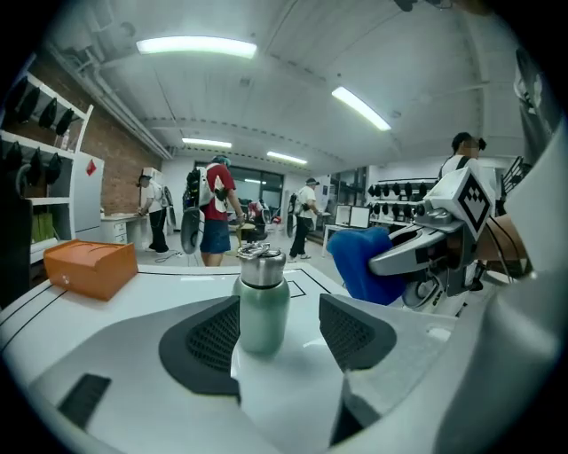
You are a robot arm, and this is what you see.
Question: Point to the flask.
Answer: (x=263, y=306)

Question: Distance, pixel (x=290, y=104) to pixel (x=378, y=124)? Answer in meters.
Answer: 1.5 m

